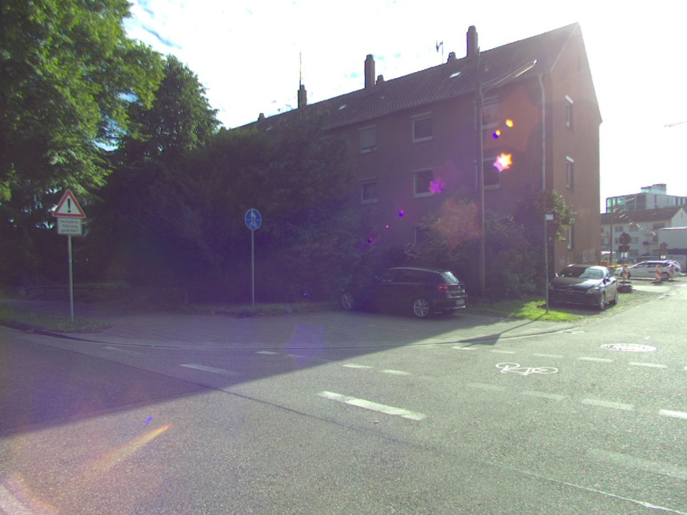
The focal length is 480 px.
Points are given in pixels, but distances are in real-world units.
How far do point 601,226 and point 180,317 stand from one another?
24.1 m

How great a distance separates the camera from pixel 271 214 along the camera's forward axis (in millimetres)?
17189

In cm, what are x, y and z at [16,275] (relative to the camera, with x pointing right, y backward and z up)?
(-2680, -3861, -145)

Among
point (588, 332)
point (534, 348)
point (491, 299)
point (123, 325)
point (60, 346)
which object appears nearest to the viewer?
point (534, 348)

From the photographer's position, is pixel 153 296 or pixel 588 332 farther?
pixel 153 296

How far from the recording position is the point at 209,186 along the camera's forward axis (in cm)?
1768

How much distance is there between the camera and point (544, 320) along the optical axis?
1348 centimetres

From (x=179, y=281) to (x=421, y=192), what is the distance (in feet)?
53.6

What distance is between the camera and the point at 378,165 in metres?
26.3

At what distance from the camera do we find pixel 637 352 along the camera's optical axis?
8387 millimetres

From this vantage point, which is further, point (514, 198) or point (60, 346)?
point (514, 198)

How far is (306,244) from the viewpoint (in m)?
16.3

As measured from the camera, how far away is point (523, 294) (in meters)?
17.6

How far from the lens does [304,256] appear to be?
15.9 metres

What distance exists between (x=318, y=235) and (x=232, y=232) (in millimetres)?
2954

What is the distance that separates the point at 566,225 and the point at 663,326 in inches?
293

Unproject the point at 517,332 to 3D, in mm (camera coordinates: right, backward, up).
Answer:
(4023, -11235, -1697)

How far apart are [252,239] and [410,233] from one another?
11.0m

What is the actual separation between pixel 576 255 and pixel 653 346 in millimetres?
15618

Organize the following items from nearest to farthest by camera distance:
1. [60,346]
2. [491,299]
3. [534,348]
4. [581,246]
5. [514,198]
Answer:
1. [534,348]
2. [60,346]
3. [491,299]
4. [514,198]
5. [581,246]

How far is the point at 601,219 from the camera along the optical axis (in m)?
27.8

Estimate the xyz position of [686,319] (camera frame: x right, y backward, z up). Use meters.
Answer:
(9.36, -13.42, -1.66)

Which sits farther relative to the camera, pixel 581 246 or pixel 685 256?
pixel 685 256
